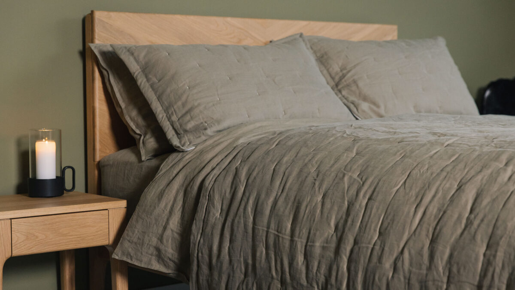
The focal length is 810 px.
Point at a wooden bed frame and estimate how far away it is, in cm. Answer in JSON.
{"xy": [180, 34], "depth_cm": 312.8}
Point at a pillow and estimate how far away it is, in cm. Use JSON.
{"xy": [228, 85], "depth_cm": 270.3}
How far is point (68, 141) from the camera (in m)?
3.012
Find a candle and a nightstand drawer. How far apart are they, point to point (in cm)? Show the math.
Candle: at (45, 159), depth: about 269.2 cm
Nightstand drawer: at (59, 233), depth: about 250.5 cm
Gap across the image: about 24.0 cm
Depth gap = 269.2 - 250.5 = 18.7 cm
Total distance = sqrt(gap across the image^2 + depth gap^2) = sqrt(24.0^2 + 18.7^2) = 30.4 cm
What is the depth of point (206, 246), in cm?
229.1
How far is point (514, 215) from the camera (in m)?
1.809
